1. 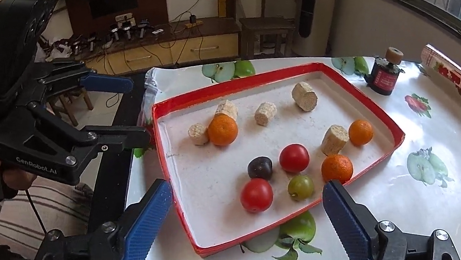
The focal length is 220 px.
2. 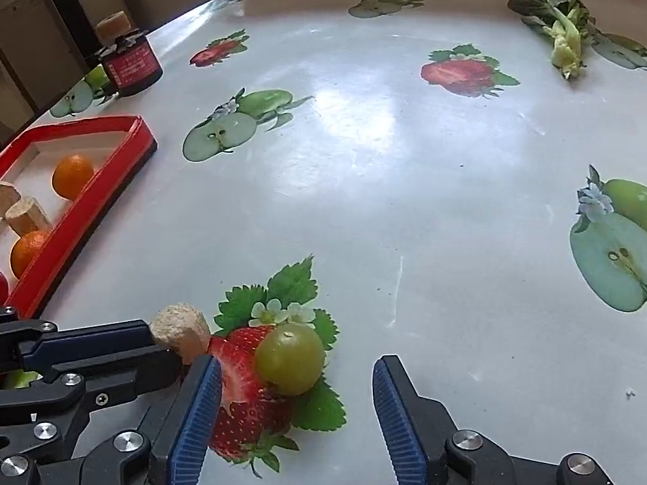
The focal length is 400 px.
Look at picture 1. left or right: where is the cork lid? right
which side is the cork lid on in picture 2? left
